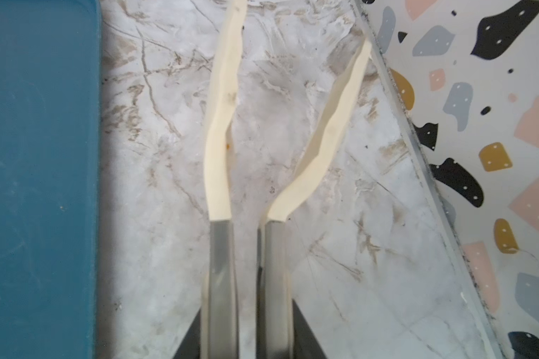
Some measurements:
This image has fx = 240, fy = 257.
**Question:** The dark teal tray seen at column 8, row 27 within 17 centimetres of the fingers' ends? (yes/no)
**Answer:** no

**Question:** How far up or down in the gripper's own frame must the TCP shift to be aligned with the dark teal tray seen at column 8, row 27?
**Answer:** up: 10.1 centimetres

